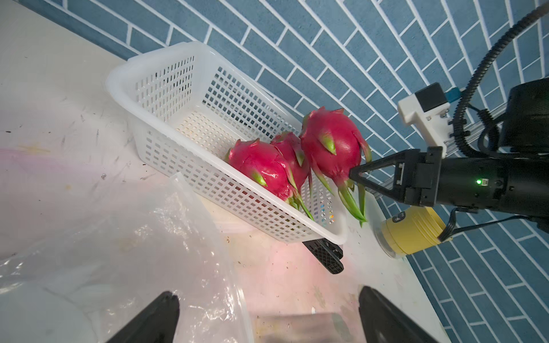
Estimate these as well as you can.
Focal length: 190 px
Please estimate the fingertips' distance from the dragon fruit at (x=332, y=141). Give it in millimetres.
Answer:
Approx. 216 mm.
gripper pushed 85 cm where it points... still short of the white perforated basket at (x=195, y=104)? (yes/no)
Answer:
No.
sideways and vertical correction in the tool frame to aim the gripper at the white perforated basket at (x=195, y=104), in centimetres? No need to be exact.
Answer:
15 cm to the left; 5 cm up.
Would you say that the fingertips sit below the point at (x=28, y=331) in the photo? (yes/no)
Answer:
No.
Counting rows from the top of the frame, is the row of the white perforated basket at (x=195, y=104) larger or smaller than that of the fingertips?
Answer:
Smaller.
